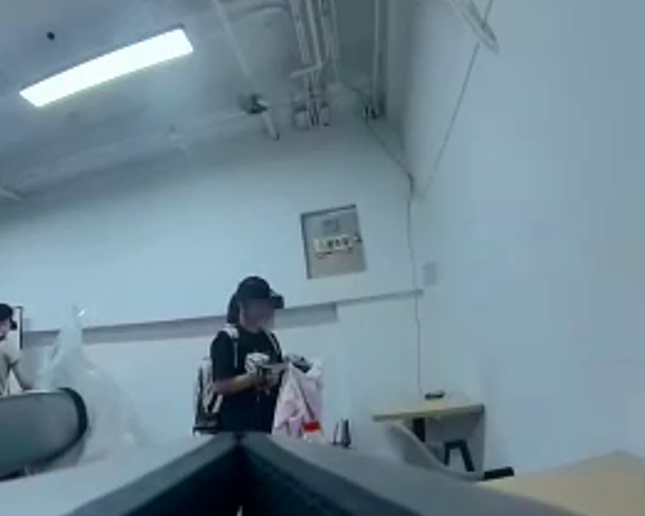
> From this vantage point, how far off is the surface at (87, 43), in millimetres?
2147 mm
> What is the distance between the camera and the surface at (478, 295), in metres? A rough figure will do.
1.90 m
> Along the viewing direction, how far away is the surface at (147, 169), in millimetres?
3220 mm
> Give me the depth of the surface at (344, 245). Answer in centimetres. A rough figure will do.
298 cm
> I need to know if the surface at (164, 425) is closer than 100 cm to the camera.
nope
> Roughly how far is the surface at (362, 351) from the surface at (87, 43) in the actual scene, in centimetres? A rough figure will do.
313 cm
